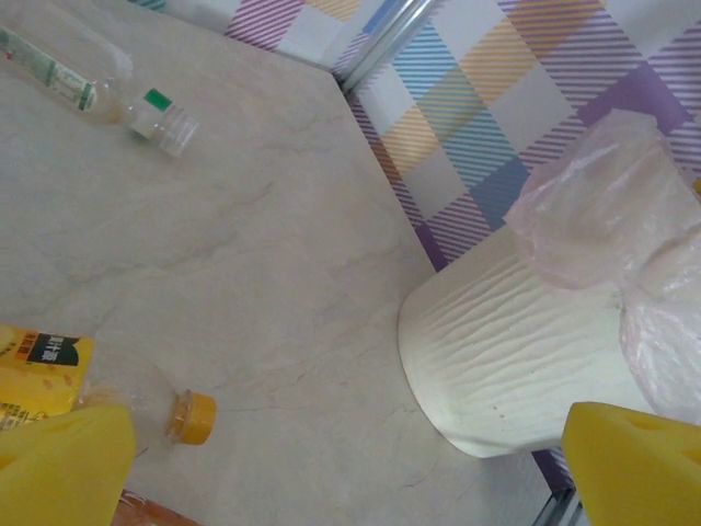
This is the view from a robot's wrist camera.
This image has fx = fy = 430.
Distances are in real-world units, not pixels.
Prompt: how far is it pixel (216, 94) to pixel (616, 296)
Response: Roughly 45.3cm.

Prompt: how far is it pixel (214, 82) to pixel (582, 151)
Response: Roughly 40.3cm.

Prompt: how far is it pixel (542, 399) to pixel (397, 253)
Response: Roughly 27.1cm.

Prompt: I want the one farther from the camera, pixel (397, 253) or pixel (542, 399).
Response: Pixel (397, 253).

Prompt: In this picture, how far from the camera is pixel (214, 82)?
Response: Roughly 50.8cm.

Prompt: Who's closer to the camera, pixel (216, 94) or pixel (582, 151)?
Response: Pixel (582, 151).

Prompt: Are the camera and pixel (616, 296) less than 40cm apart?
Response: Yes.

